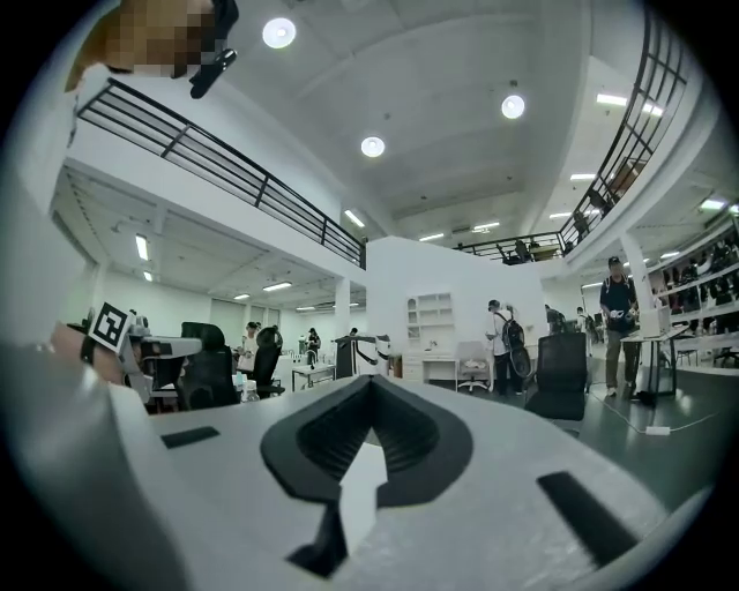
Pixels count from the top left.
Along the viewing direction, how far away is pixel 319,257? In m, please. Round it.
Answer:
3.3
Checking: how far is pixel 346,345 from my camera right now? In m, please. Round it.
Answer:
3.0
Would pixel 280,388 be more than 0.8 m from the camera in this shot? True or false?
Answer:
true
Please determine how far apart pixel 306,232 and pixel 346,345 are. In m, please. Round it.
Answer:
2.5
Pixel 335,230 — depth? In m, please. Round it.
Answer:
4.4
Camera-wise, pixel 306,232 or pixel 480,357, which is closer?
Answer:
pixel 480,357
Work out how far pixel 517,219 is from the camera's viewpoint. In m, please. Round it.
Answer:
6.1
